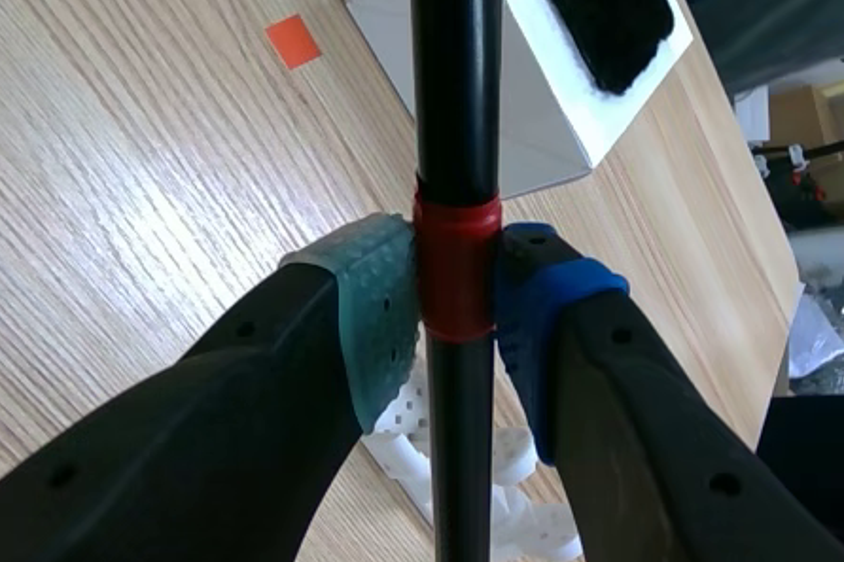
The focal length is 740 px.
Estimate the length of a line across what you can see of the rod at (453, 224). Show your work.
Physical span ≈ 1.3 cm
Endpoints: (415, 224), (500, 224)
Apparent span = 500 - 415 = 85 px
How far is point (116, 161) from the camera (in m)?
0.242
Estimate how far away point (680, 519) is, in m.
0.061
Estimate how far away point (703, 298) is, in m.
0.561
